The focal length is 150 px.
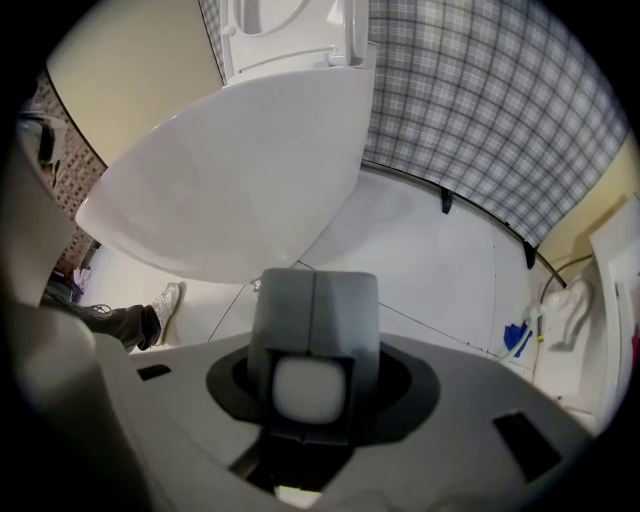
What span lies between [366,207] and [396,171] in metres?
0.289

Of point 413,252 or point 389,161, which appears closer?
point 413,252

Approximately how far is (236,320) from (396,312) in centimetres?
47.8

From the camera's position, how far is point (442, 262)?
0.424 m

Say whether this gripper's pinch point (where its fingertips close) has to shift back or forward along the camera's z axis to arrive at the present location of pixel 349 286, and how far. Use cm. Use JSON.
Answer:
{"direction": "back", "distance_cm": 3.7}

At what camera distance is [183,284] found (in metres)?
0.482

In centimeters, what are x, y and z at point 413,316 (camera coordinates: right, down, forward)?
(26.1, 17.3, 37.1)

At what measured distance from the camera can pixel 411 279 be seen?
417 mm

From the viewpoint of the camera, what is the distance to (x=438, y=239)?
0.459 metres

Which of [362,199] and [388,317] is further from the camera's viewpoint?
[362,199]

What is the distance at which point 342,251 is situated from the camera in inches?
18.84

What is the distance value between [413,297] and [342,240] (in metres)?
0.283

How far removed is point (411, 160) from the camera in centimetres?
48.7

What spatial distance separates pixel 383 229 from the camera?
49.8cm

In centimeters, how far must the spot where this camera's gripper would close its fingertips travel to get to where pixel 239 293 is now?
43.7

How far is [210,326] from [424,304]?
68.0 cm

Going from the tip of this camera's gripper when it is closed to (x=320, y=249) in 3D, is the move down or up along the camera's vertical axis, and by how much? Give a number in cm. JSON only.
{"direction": "up", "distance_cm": 7.3}

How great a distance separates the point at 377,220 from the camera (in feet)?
1.692

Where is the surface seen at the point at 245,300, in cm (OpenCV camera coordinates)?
(-24.0, 14.3, 43.8)

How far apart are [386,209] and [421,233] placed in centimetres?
15.6

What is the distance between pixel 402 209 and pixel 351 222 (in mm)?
215

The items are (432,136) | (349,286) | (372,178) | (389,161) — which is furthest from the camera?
(372,178)

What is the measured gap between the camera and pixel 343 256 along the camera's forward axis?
0.471 metres

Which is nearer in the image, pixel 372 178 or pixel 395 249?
pixel 395 249

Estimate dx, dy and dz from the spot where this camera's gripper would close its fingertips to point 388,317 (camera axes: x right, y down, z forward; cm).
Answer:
(19.2, 11.8, 27.2)

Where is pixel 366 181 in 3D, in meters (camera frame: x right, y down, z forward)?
(0.198, -0.325, 0.608)

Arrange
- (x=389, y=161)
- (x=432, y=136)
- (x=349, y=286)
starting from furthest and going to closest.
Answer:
1. (x=389, y=161)
2. (x=432, y=136)
3. (x=349, y=286)
